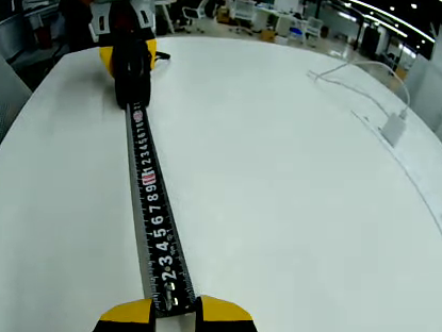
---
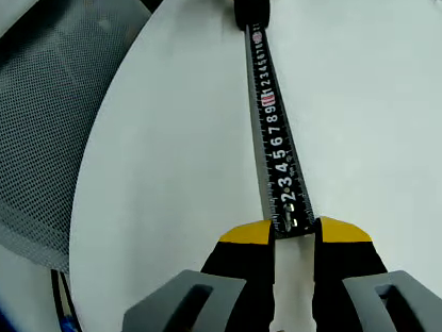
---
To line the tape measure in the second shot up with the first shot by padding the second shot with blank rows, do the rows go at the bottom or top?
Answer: top
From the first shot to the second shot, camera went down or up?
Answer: down
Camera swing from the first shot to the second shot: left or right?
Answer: left
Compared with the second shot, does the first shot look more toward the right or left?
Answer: right
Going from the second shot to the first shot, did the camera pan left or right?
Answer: right
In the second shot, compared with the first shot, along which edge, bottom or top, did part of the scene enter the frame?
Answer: bottom
